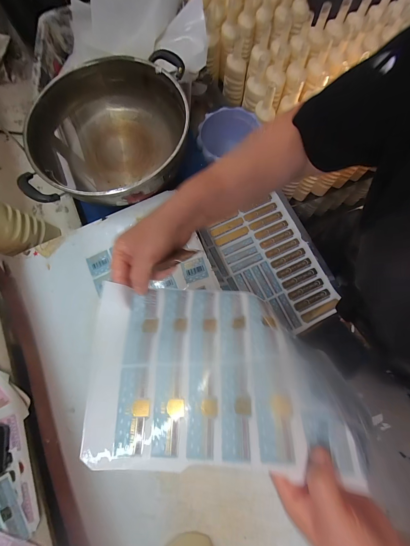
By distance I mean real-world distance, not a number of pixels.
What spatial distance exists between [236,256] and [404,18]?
3.568ft

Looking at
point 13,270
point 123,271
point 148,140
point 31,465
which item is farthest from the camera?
point 148,140

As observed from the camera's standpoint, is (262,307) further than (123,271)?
Yes

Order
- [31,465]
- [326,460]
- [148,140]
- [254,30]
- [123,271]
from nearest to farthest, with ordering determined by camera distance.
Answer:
[326,460] < [123,271] < [31,465] < [148,140] < [254,30]

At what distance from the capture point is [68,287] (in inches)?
18.42

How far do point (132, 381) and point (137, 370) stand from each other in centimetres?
1.4

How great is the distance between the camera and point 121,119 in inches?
21.67

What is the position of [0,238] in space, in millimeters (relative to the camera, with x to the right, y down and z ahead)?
(-403, -68, 455)

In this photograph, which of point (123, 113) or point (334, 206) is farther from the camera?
point (334, 206)

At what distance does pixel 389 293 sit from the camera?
0.28m

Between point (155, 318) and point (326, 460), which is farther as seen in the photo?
point (155, 318)

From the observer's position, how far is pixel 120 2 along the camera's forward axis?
58.0 cm

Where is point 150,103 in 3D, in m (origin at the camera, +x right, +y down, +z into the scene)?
(-0.126, -0.390, 0.533)

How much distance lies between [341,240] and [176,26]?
0.69 meters

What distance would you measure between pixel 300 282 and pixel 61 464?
598 millimetres

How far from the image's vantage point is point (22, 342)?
445mm

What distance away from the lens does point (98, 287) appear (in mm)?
465

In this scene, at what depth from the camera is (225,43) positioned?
93.2cm

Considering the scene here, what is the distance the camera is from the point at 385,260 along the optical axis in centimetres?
26.8

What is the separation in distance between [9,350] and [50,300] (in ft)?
0.37

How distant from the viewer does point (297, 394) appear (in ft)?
0.81

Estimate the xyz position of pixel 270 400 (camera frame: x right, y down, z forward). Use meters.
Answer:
(0.070, 0.138, 0.249)

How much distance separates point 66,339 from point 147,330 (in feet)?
0.85
